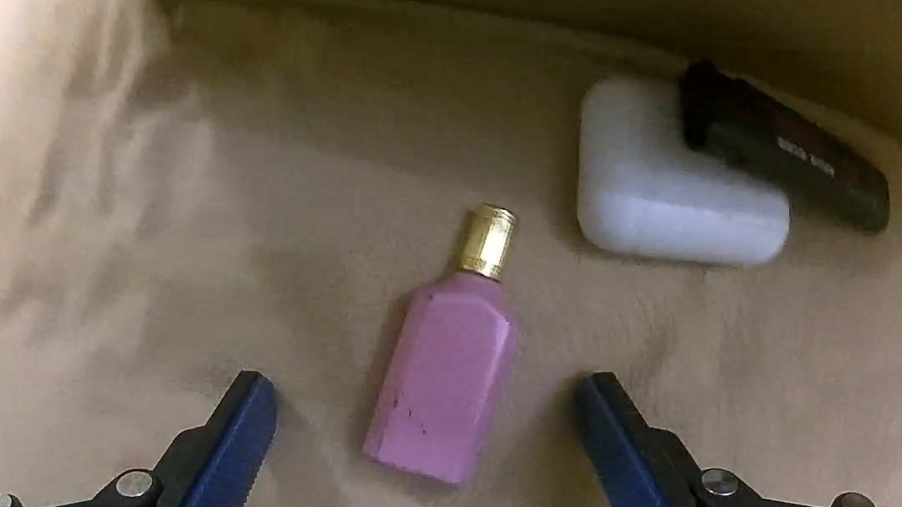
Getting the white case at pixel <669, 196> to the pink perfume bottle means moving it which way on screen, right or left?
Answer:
Left.
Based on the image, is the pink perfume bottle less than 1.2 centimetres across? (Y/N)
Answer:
N.
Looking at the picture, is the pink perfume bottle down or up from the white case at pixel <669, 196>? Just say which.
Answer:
Down.
